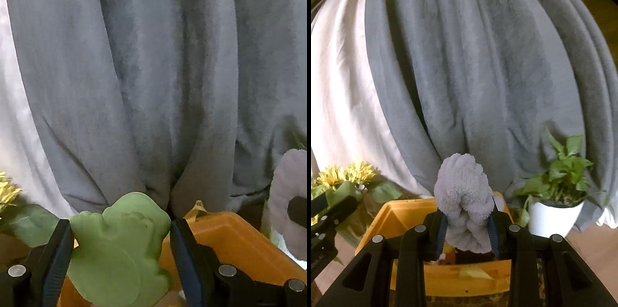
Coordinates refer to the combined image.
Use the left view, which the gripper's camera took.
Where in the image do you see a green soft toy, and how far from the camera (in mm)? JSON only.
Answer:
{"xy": [120, 258], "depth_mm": 97}

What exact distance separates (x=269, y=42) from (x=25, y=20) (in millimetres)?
407

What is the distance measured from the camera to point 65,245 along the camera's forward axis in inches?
3.68

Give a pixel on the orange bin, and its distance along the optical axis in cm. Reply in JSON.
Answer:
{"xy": [263, 249], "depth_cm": 29.0}

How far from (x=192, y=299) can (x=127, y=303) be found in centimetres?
3.6

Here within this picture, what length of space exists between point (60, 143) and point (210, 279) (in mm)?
371

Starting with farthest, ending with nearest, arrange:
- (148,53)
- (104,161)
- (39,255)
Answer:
1. (104,161)
2. (148,53)
3. (39,255)

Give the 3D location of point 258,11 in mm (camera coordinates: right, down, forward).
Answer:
(199, -256, 359)

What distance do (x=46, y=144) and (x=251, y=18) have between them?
0.439 meters

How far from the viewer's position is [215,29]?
1.015ft

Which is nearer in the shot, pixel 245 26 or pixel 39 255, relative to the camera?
pixel 39 255

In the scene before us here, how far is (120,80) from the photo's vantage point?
0.337 metres

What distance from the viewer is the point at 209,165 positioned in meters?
0.383

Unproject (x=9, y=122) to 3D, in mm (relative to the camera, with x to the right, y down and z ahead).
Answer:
(-213, -48, 316)

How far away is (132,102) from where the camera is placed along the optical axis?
34.6cm

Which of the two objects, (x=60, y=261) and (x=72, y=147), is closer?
(x=60, y=261)

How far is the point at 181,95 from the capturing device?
1.260ft

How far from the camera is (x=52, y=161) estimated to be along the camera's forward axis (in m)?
0.409

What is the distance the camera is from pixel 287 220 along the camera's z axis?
160mm

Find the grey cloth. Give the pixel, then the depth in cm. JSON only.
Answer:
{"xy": [297, 172], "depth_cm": 15.6}
